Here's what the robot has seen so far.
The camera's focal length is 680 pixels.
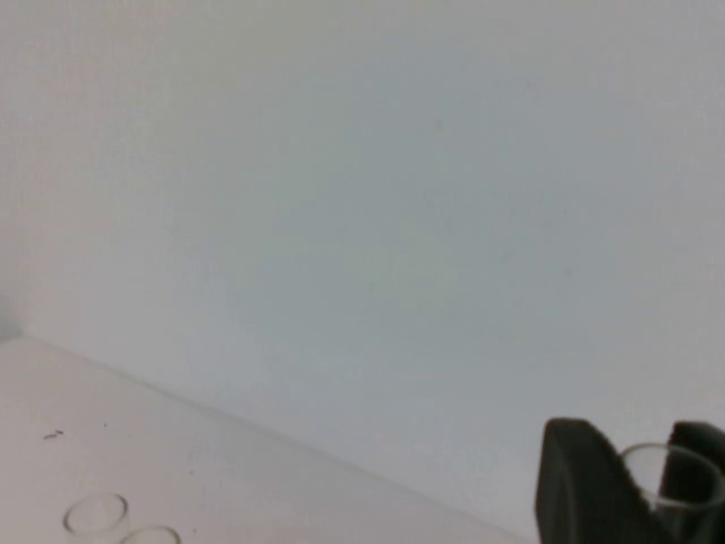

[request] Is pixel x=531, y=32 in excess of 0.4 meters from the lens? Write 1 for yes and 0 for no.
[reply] 0
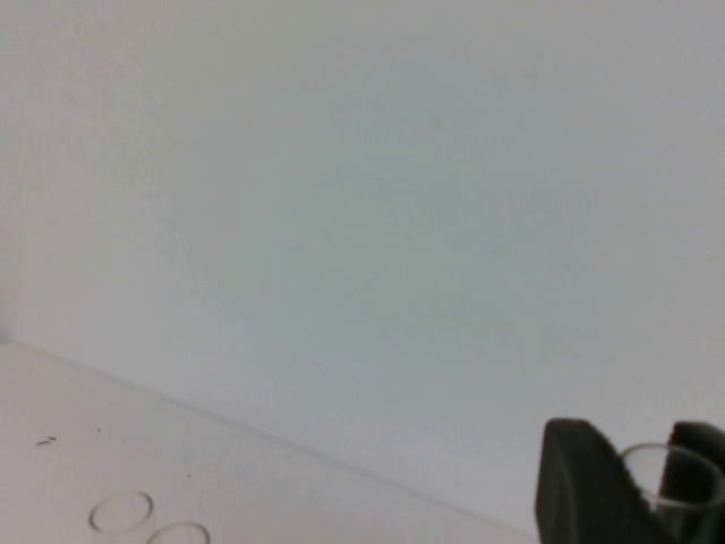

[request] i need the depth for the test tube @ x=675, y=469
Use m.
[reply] 0.110
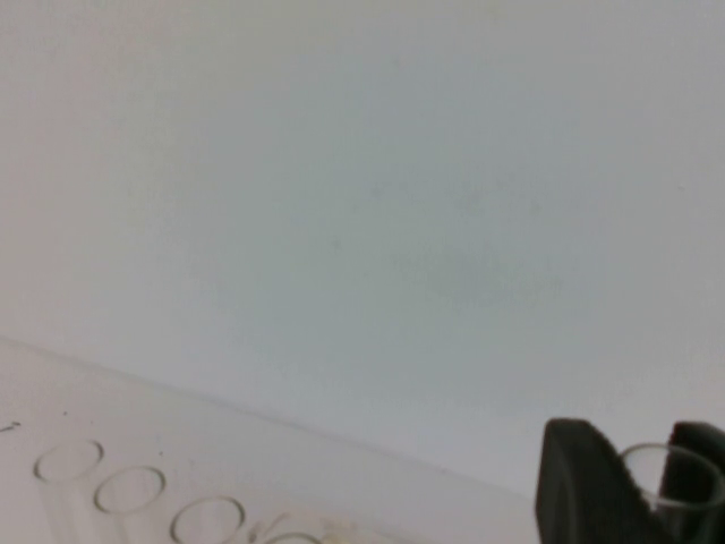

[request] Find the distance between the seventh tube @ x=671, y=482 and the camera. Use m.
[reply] 0.111
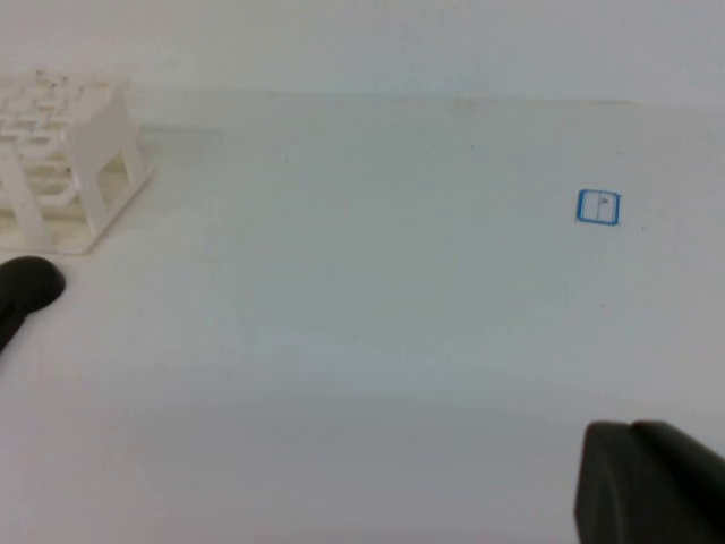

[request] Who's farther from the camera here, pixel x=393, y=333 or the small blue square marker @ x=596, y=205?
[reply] small blue square marker @ x=596, y=205
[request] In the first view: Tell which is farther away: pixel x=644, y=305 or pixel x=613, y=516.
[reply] pixel x=644, y=305
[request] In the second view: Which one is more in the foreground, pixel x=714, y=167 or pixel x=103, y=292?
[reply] pixel x=714, y=167
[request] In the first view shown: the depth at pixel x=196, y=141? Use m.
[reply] 0.407
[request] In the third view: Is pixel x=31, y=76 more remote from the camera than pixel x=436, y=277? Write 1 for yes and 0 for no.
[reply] 1
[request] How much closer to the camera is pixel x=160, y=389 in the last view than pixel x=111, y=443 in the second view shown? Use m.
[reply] 0.108
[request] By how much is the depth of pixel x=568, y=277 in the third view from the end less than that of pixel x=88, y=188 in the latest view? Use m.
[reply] 0.095
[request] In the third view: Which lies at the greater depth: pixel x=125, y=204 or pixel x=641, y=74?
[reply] pixel x=125, y=204
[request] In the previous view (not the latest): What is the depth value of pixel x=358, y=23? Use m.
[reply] 0.317
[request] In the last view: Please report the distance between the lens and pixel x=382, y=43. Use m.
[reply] 0.567
